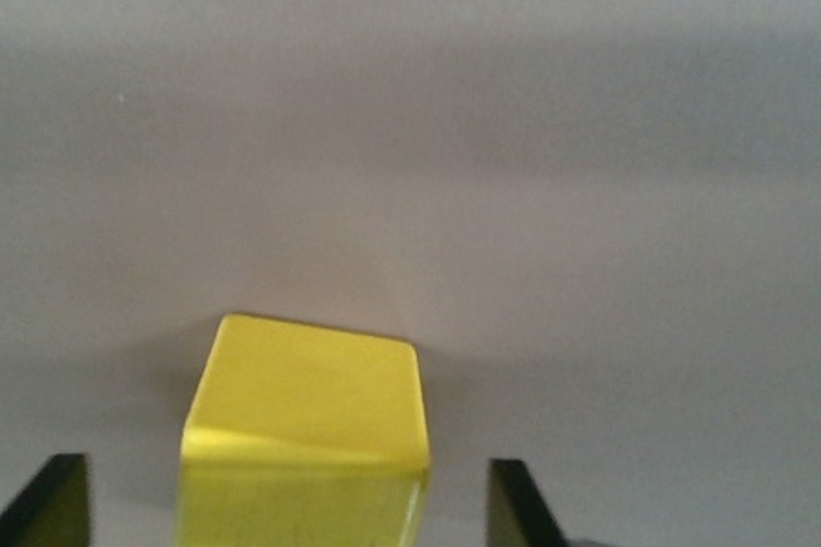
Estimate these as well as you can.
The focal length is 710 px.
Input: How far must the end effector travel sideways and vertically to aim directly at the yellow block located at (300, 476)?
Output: For the TCP to aim directly at the yellow block located at (300, 476), the required in-plane correction is 0.2 cm to the right and 1.0 cm up.
